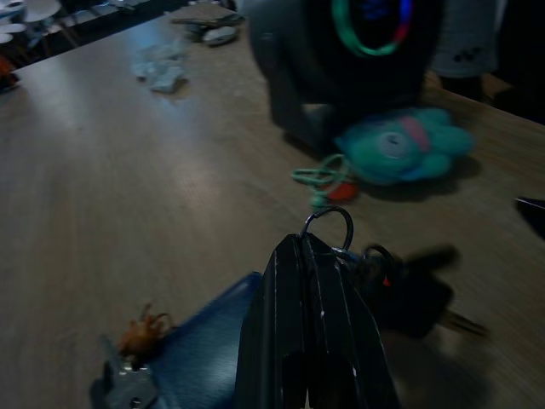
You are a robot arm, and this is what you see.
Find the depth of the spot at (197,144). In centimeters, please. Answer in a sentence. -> The spot at (197,144) appears at a camera distance of 38.0 cm.
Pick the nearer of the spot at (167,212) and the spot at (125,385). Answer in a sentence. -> Of the spot at (167,212) and the spot at (125,385), the camera is closer to the spot at (125,385).
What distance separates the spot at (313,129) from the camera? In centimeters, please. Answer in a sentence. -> The distance between the camera and the spot at (313,129) comes out to 29.2 cm.
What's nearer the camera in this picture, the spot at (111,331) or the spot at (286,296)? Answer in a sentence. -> Out of the spot at (111,331) and the spot at (286,296), closest to the camera is the spot at (286,296).
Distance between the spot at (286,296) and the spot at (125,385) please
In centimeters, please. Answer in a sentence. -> Taking depth into account, the spot at (286,296) and the spot at (125,385) are 16.0 cm apart.
